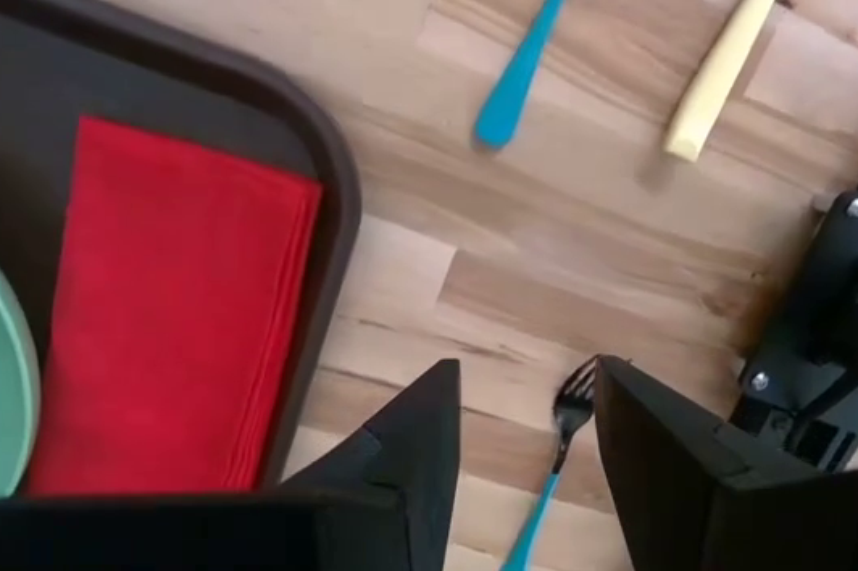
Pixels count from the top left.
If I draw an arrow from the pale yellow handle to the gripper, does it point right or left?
left
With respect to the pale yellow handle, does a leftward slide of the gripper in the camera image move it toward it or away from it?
away from it
